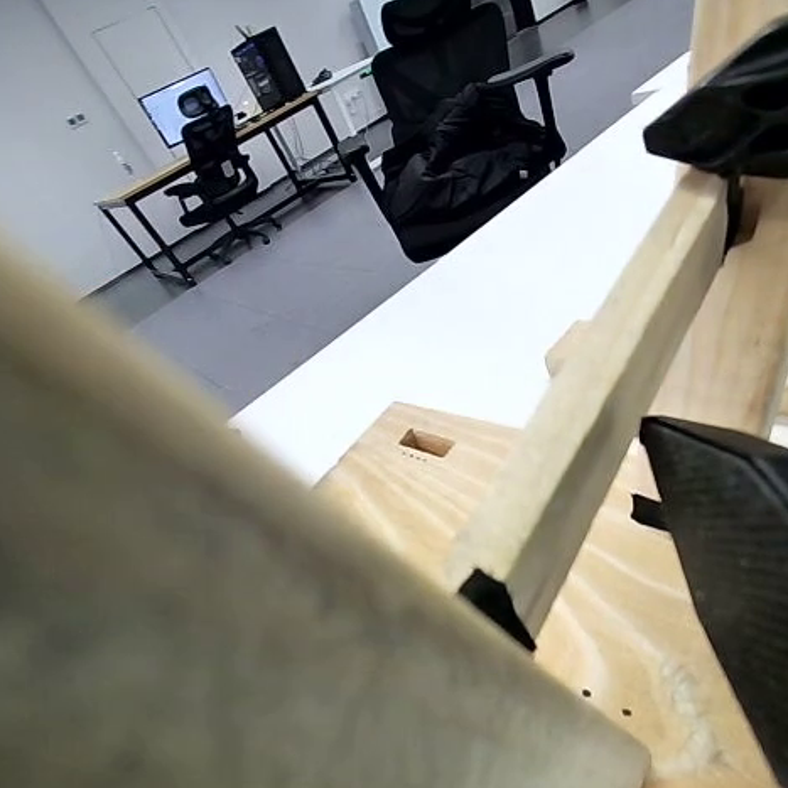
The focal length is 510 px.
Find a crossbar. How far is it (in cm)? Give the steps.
Position in the image: (611, 407)
Edges: (548, 370), (641, 416)
Size in pixels = √((641 − 548)² + (416 − 370)²) = 104 px
Actual size ≈ 1.8 cm
Depth = focal length × actual size / size in pixels = 510 × 1.8 / 104 = 8.8 cm
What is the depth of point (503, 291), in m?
0.46
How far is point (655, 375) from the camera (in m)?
0.09
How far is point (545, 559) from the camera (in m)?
0.07
